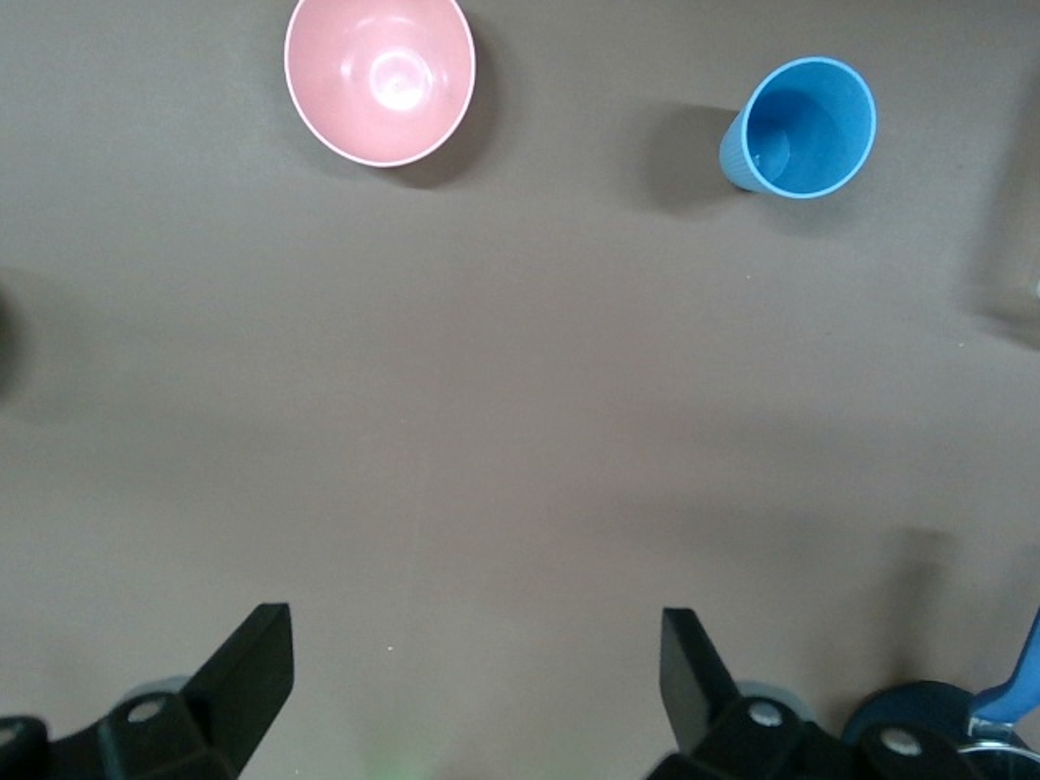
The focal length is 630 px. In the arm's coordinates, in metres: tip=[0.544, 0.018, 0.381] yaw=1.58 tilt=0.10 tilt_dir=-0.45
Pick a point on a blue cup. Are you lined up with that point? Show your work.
Blue cup: at (800, 130)
Spot straight below the gripper: (526, 370)
Gap right in the picture ≈ 0.207 m
Gap up in the picture ≈ 0.184 m
Picture right, in the arm's axes = (cos(yaw), sin(yaw)) = (cos(1.58), sin(1.58)) = (-0.009, 1.000)
Picture up, in the arm's axes = (-sin(yaw), cos(yaw)) = (-1.000, -0.009)
Move = gap right × picture right + gap up × picture up = 0.207 × (-0.009, 1.000) + 0.184 × (-1.000, -0.009) = (-0.186, 0.205) m
Target = tip + move = (0.544, 0.018) + (-0.186, 0.205) = (0.358, 0.223) m
Length of the move = √((-0.186)² + 0.205²) = 0.277 m
Lined up (within 0.02 m)? 0.277 ≥ 0.02, so no
